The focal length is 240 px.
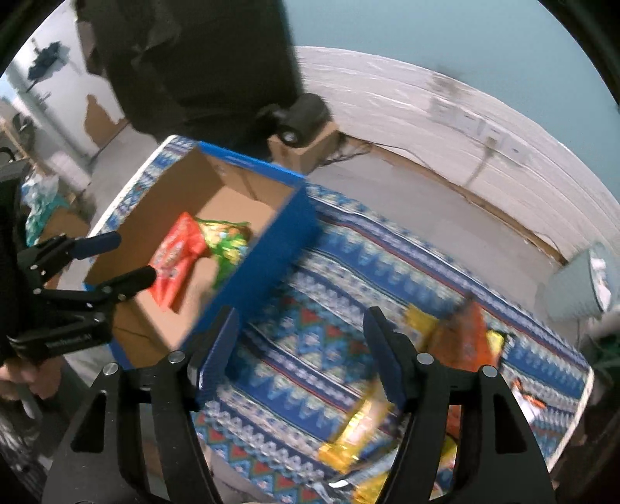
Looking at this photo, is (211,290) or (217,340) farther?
(211,290)

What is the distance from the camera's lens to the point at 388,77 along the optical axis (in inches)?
22.05

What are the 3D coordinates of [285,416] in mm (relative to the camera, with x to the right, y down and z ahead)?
(-18, 203, 242)

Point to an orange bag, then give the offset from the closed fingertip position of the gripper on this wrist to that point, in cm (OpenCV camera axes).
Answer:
(460,337), offset (14.6, 4.2, 4.3)

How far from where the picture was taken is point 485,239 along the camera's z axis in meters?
0.646

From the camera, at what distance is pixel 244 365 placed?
0.880 ft

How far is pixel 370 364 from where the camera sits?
262mm

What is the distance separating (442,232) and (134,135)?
2212 mm

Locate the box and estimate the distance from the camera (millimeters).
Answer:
(271, 248), 255 millimeters

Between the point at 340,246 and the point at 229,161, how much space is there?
200mm

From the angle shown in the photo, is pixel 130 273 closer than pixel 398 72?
Yes

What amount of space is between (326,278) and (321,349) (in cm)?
8.9

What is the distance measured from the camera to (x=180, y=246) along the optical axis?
0.333 metres

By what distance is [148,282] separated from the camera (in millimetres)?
152

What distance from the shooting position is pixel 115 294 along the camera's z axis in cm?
12.2

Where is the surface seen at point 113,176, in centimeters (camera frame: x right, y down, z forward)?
(-136.3, -54.6, 128.2)

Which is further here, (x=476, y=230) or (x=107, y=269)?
(x=476, y=230)

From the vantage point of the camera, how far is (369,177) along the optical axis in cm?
83.4

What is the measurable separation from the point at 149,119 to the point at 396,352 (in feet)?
2.775
